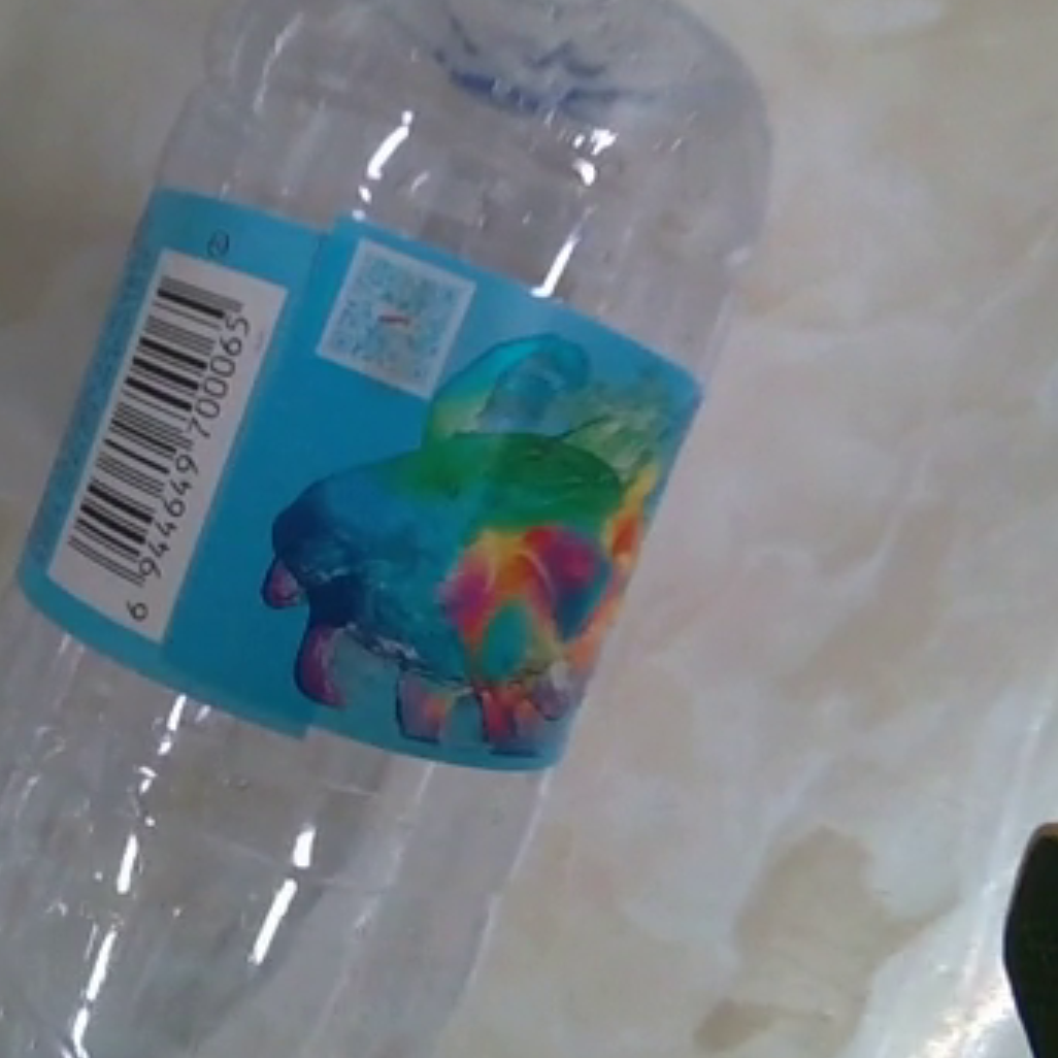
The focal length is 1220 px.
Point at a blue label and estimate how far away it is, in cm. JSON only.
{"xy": [348, 505], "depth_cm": 11.7}
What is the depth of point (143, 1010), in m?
0.19
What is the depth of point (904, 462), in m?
0.18
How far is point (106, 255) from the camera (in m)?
0.19
